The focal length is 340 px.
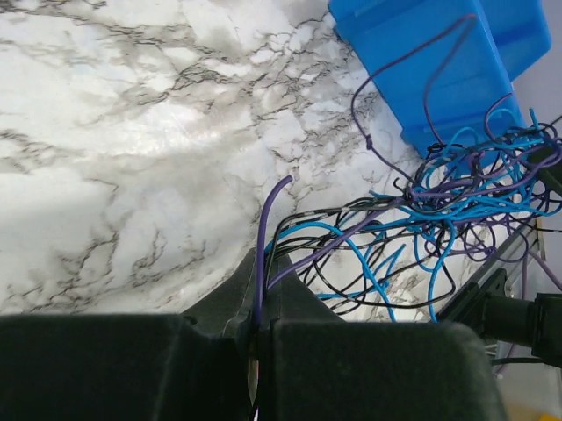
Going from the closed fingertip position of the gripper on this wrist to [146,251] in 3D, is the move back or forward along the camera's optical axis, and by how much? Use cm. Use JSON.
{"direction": "forward", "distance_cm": 5.6}

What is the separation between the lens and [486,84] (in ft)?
0.939

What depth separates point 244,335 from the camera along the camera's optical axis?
0.063 meters

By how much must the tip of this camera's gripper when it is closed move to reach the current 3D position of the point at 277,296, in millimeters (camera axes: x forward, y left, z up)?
(-58, -5, -3)

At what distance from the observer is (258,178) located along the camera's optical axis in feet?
0.846

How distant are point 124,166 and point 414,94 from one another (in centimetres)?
27.5

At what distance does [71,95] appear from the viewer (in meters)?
0.181

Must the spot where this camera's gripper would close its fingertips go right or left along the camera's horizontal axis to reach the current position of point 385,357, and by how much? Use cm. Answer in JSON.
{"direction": "right", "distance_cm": 1.6}

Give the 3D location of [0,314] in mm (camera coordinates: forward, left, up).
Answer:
(164, 136, -48)

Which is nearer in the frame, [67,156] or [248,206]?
[67,156]

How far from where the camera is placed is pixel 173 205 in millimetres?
216

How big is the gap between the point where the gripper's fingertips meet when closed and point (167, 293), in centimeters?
9.7

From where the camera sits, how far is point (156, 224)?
209 mm

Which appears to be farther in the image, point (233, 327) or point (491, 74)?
point (491, 74)

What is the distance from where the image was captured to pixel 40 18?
6.83 inches

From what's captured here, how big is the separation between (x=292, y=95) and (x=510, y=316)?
0.424 metres

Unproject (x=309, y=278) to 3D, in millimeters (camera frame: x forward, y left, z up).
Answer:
(288, -22, -53)

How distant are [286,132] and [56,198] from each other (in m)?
0.167

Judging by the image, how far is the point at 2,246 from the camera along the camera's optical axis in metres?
0.163

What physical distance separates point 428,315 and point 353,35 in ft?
1.066

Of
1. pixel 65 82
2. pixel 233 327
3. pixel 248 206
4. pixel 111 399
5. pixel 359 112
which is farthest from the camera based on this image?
pixel 359 112

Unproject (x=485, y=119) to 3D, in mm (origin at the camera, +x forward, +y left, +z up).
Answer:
(307, -182, 86)

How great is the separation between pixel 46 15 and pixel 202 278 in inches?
6.64

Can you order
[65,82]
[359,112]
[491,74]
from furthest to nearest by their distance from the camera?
[359,112], [491,74], [65,82]

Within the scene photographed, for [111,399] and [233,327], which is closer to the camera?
[111,399]

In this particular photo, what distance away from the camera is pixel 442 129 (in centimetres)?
34.2

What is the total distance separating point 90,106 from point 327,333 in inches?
7.97
